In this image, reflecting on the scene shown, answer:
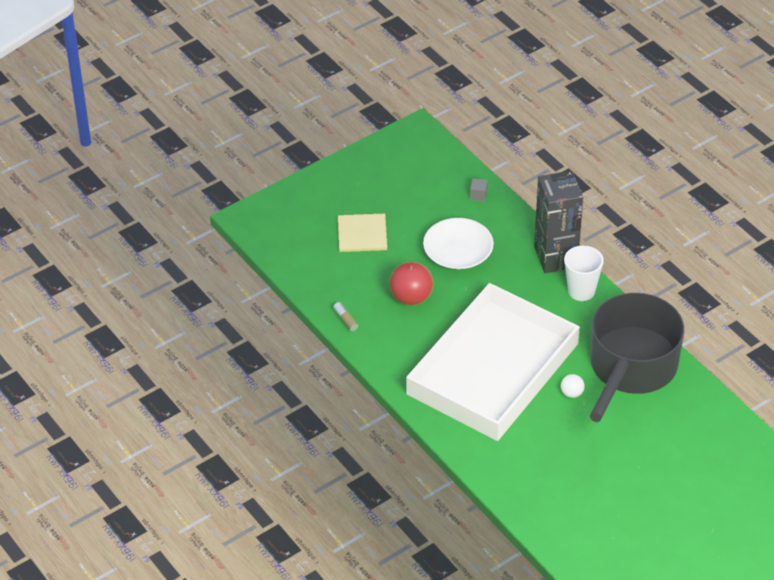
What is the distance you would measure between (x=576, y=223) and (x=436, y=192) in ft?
1.179

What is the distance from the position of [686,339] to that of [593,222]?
0.423m

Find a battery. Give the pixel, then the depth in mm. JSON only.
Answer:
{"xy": [345, 316], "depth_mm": 4336}

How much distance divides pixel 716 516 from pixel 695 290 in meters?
1.404

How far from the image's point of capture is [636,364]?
4.160 metres

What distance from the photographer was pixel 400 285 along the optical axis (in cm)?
432.9

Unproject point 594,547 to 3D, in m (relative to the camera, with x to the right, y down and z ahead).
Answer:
(0.362, 0.451, 3.990)

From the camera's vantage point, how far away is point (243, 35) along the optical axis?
5999mm

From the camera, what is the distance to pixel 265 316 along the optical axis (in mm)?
5330

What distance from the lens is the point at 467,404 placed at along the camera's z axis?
4.207 m

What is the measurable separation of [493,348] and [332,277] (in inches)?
14.07

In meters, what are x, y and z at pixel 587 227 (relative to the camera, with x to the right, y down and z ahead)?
(0.484, -0.150, 5.514)

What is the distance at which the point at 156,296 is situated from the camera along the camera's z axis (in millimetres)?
5375

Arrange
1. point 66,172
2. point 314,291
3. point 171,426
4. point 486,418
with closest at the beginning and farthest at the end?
point 486,418 < point 314,291 < point 171,426 < point 66,172

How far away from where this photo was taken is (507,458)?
412.5 centimetres

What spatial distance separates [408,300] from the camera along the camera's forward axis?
14.234ft

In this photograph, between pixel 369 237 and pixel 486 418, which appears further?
pixel 369 237

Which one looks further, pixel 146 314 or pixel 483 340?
pixel 146 314

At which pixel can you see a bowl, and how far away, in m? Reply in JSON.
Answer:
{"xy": [458, 243], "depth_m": 4.482}
